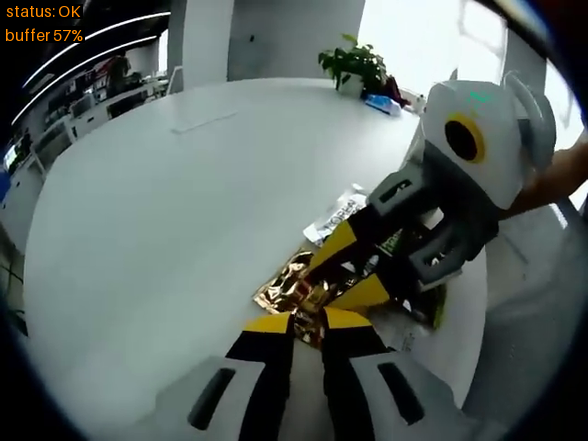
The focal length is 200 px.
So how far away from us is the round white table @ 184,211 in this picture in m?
0.180 m
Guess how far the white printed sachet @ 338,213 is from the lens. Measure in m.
0.202 m
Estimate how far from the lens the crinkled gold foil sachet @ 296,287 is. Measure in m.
0.143 m
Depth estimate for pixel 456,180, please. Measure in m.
0.090 m
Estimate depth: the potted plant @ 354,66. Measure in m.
0.682 m
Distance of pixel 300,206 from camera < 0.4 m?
Yes
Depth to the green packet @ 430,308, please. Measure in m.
0.136 m
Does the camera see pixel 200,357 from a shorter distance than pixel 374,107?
Yes
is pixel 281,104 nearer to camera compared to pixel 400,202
No
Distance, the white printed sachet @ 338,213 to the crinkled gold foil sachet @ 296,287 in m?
0.093 m
